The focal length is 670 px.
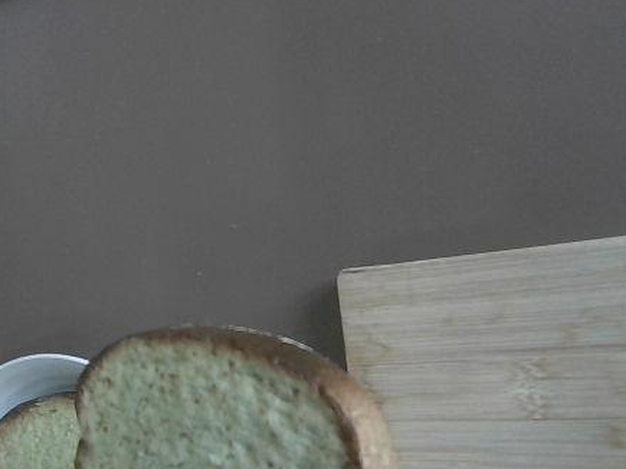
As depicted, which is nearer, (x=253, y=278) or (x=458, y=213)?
(x=458, y=213)

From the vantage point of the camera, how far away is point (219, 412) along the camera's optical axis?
0.156m

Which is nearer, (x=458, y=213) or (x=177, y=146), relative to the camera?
(x=458, y=213)

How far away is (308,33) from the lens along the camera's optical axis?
320 millimetres

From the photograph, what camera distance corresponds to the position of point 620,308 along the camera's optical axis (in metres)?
0.244

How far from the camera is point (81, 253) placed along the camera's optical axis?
367 mm

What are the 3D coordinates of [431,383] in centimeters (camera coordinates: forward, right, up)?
(26.7, 4.6, -5.8)

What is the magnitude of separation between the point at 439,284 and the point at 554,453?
73mm

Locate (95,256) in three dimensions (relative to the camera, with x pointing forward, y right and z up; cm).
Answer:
(36.3, -12.0, -1.2)

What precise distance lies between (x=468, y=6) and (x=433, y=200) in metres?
0.086

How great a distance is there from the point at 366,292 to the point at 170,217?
12.1cm

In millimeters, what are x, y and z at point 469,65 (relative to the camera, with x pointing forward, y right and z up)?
(290, 68, 73)

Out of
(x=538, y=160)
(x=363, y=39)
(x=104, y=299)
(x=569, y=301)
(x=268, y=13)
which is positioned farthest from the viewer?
(x=104, y=299)

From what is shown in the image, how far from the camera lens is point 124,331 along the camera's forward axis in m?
0.353

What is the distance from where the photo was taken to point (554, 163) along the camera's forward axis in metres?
0.274

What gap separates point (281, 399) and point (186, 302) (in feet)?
0.645

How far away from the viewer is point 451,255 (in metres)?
0.287

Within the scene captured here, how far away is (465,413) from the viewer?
0.260 meters

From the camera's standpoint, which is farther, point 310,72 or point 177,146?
point 177,146

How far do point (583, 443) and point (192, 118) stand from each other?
0.758ft

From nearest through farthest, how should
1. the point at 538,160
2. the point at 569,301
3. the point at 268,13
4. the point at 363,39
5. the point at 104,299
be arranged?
the point at 569,301, the point at 538,160, the point at 363,39, the point at 268,13, the point at 104,299

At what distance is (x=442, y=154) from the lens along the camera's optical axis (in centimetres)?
29.2
